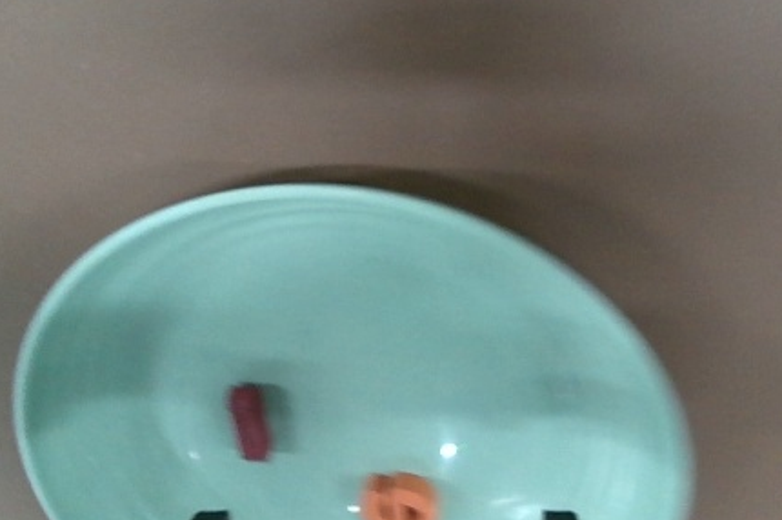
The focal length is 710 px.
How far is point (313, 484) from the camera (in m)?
0.235
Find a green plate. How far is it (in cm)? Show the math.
Position in the image: (419, 342)
Edges: (16, 372), (689, 506)
Apparent size = sqrt((689 - 16)**2 + (506 - 372)**2) = 686 px
Physical size ~ 19.2 cm
Depth = focal length * physical size / apparent size = 710 * 19.2 / 686 = 19.9 cm
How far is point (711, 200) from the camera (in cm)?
18.3
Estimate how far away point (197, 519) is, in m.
0.150
